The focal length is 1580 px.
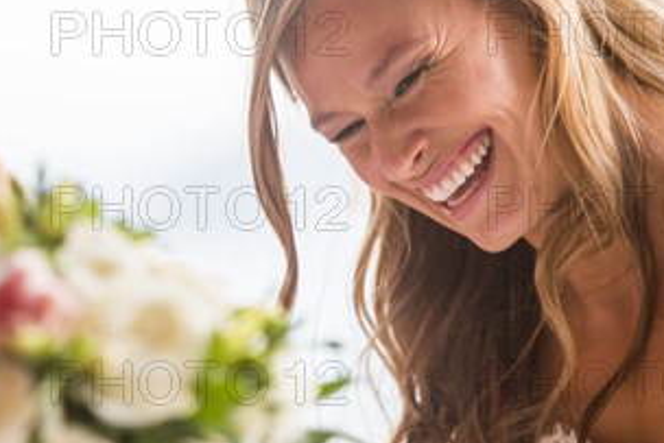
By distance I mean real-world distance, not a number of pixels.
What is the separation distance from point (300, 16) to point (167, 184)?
38cm

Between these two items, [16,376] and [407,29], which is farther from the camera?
[407,29]

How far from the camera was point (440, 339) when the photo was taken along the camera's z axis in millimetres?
1482

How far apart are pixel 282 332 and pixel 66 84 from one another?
941 millimetres

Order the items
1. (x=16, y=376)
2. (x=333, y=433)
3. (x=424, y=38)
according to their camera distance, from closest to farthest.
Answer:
1. (x=16, y=376)
2. (x=333, y=433)
3. (x=424, y=38)

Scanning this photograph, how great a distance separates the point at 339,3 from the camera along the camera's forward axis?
1.31m

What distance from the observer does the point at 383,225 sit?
4.89ft

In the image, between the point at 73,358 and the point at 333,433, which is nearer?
the point at 73,358

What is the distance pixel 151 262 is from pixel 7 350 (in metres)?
0.09

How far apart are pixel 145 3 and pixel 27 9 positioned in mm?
130

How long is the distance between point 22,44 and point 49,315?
97cm

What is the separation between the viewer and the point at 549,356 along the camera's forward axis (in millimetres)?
1457

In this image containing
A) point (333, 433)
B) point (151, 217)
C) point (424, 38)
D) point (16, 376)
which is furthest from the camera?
point (151, 217)

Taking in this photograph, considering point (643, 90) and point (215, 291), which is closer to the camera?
point (215, 291)

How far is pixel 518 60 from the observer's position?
134 cm

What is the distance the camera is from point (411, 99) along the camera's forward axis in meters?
1.29

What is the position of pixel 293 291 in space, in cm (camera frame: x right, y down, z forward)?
(-3, 6, 136)

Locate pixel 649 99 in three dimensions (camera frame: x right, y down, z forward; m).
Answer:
(0.28, -0.11, 1.40)

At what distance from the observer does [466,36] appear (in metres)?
1.31

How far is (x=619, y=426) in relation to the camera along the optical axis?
1360 millimetres

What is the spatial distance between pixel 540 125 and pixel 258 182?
247mm

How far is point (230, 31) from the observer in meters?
1.63

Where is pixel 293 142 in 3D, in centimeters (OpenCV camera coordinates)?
(-4, -9, 176)
